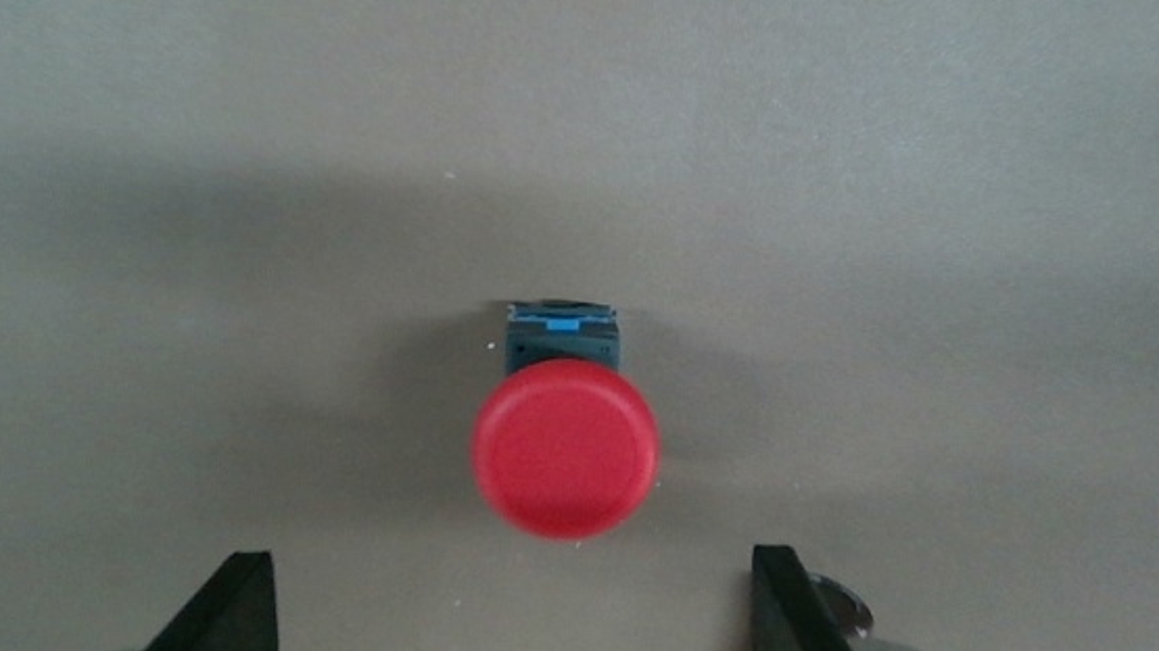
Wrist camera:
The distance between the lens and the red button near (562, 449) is 163 mm.
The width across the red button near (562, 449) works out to 38 mm.
